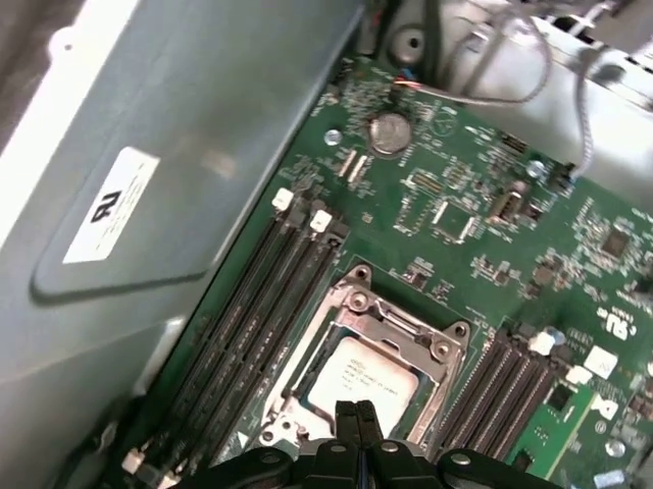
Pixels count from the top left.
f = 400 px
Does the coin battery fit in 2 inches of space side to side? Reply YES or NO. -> YES.
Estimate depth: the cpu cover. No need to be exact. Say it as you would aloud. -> Eight inches.
